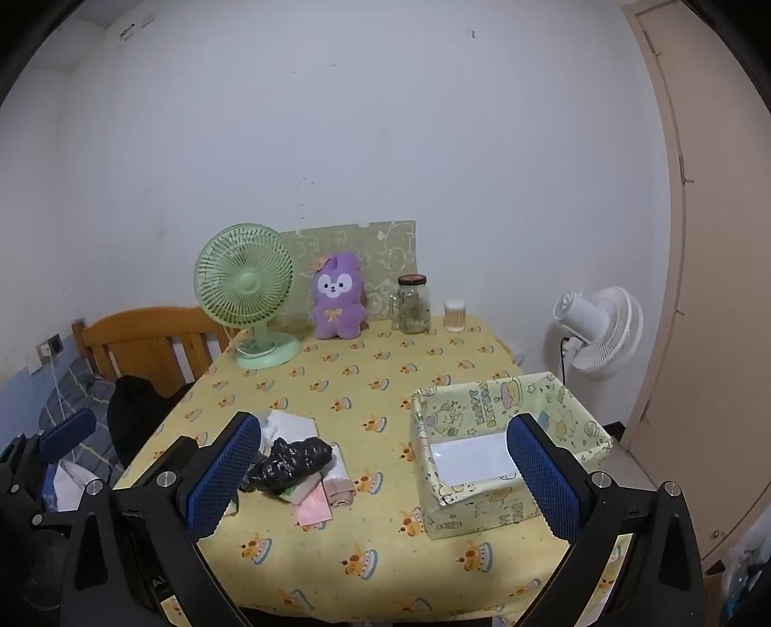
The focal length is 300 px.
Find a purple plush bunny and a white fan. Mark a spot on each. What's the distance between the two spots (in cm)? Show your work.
Purple plush bunny: pixel (338, 314), depth ≈ 73.5 cm
White fan: pixel (606, 323), depth ≈ 66.2 cm
Difference across the image ≈ 73.7 cm
Depth difference = 73.5 - 66.2 = 7.3 cm
Total distance = sqrt(difference across the image^2 + depth difference^2) = sqrt(73.7^2 + 7.3^2) = 74.1 cm
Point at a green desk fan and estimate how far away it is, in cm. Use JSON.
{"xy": [245, 264], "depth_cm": 52.2}
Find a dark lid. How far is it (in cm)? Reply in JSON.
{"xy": [408, 279], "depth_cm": 71.3}
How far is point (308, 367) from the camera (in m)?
0.63
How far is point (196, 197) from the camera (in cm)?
69.3
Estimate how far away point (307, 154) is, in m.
0.68
